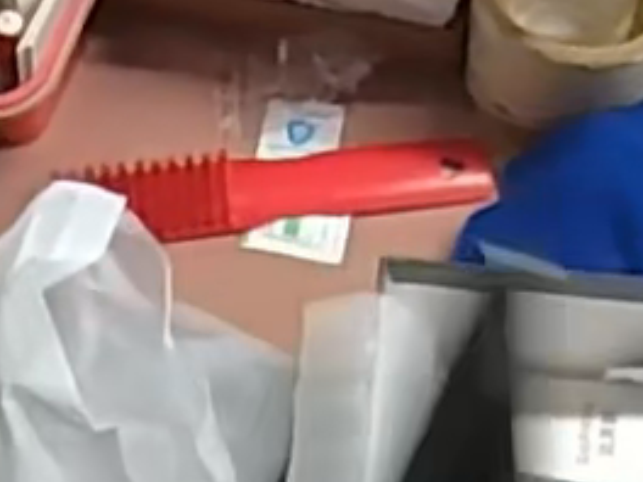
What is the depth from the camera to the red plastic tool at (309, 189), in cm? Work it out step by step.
Edges: (127, 206), (490, 164)
Physical size parallel to the image plane ≈ 16.0 cm
Size in the image = √((490 - 127)² + (206 - 164)²) = 365 px
Focal length ≈ 1490 px
Distance = focal length · physical size / size in the image = 1490 · 16.0 / 365 = 65.3 cm
